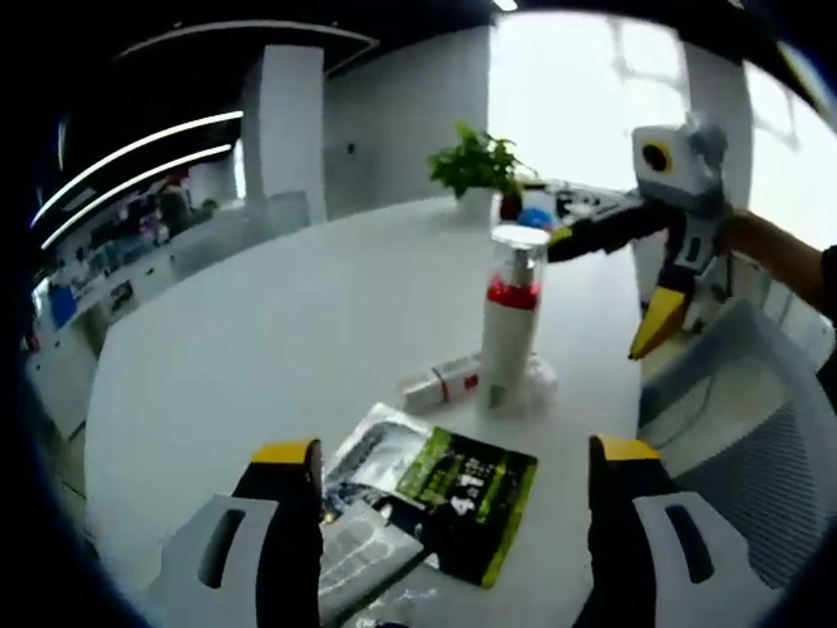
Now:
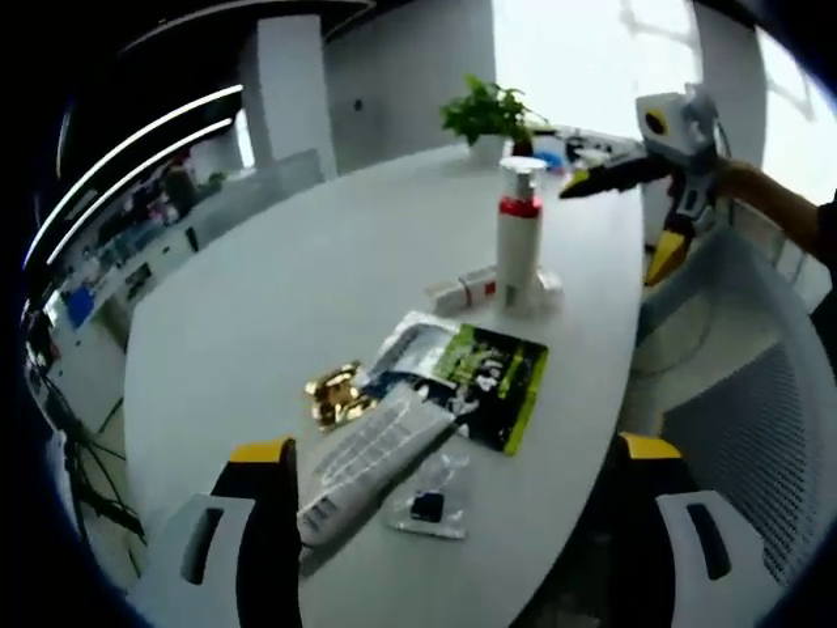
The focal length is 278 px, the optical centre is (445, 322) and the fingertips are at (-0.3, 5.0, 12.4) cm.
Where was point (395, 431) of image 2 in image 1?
[353, 560]
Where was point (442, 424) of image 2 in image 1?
[408, 553]
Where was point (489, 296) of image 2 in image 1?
[470, 390]
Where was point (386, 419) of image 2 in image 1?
[341, 543]
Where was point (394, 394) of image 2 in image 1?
[352, 510]
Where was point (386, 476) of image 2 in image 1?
[342, 605]
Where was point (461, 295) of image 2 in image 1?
[435, 390]
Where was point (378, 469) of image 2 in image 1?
[332, 596]
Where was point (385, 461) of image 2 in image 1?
[339, 589]
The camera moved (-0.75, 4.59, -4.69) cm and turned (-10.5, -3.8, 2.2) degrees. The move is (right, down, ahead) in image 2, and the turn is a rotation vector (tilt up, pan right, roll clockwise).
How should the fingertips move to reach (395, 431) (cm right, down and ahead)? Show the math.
In image 1: (353, 560)
Lens distortion: too large to triangulate
Estimated depth ≈ 19.6 cm
Right of the camera ≈ -3.7 cm
Down from the camera ≈ 8.2 cm
From the fingertips = (right, down, depth) − fingertips = (-3.7, 8.2, 19.6) − (-0.3, 5.0, 12.4) = (-3.4, 3.2, 7.2) cm
Between the fingers? no
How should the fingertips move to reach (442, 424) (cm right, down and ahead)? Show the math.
In image 1: (408, 553)
Lens distortion: too large to triangulate
Estimated depth ≈ 20.4 cm
Right of the camera ≈ -0.2 cm
Down from the camera ≈ 7.8 cm
From the fingertips = (right, down, depth) − fingertips = (-0.2, 7.8, 20.4) − (-0.3, 5.0, 12.4) = (0.1, 2.8, 8.0) cm
Between the fingers? no
